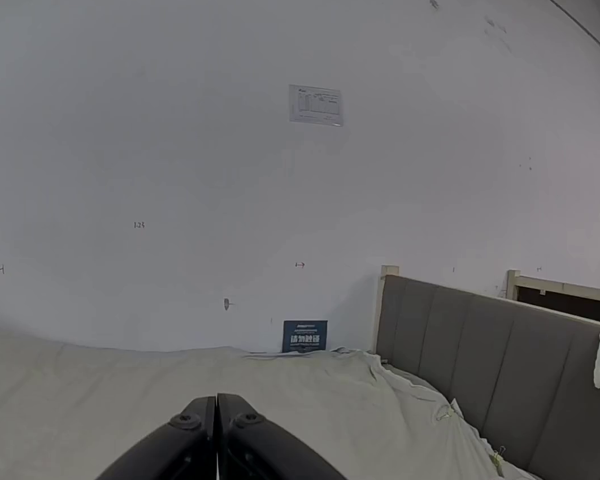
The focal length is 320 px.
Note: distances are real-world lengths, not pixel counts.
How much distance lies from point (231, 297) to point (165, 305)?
254 mm

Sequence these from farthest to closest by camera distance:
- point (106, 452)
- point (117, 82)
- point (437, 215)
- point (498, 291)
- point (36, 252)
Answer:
point (498, 291), point (437, 215), point (117, 82), point (36, 252), point (106, 452)

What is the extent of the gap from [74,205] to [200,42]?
33.36 inches

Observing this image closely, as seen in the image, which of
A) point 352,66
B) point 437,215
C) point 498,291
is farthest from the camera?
point 498,291

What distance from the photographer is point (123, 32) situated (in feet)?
3.442

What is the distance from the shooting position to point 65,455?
38.3cm

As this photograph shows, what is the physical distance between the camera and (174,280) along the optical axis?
3.659 ft

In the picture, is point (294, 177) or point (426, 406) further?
point (294, 177)

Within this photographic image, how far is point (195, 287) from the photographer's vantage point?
3.725 ft

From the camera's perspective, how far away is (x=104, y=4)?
1.018m

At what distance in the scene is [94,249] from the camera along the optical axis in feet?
3.397

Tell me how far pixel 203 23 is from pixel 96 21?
1.613 ft

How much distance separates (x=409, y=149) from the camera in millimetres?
1365

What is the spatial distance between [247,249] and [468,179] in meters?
1.112

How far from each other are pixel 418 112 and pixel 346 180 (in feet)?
1.708

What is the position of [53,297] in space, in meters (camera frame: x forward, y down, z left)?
(0.986, 0.222, 0.953)

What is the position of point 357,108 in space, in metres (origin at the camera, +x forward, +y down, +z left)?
(1.305, -0.552, -0.265)

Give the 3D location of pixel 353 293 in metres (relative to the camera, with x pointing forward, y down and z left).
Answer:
(1.293, 0.213, -0.223)

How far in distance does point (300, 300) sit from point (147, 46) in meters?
1.224

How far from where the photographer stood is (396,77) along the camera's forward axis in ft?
4.457

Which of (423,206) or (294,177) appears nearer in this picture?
(294,177)

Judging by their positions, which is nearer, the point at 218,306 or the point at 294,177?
the point at 218,306

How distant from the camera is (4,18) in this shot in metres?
0.870
